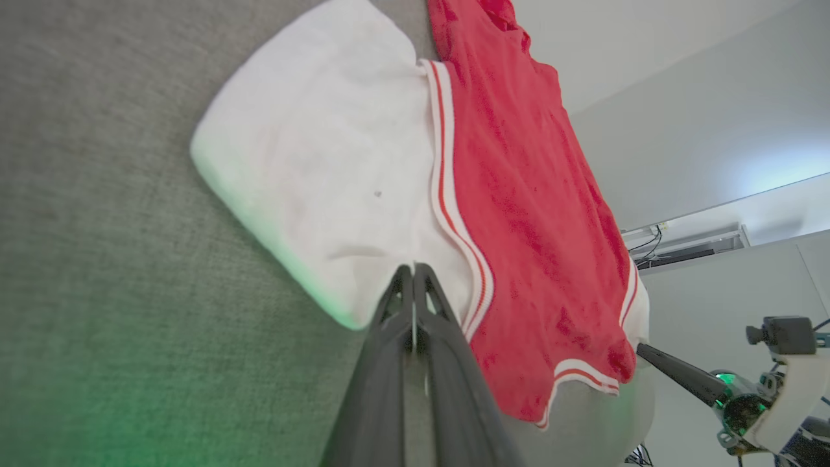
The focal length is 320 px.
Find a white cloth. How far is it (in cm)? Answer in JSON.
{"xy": [298, 143], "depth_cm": 10.8}
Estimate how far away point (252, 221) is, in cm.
9.8
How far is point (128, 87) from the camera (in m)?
0.083
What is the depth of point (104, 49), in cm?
8.1
